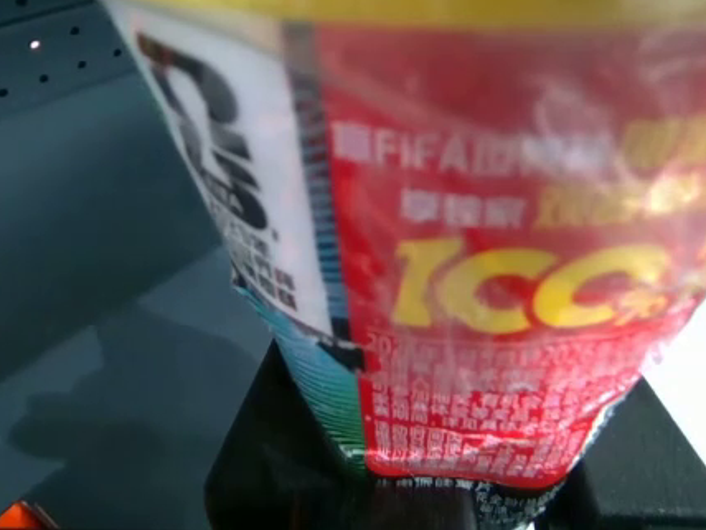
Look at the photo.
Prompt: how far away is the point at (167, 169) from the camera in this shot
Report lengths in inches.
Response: It's about 13.3 inches away.

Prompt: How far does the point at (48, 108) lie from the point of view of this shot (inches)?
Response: 13.4 inches.

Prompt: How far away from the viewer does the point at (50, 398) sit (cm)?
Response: 24.3 centimetres.

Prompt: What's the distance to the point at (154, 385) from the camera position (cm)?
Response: The depth is 25.9 centimetres.

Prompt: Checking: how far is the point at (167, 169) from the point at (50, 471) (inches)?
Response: About 7.1 inches.

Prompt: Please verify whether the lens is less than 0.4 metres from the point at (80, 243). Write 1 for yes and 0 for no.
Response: 1

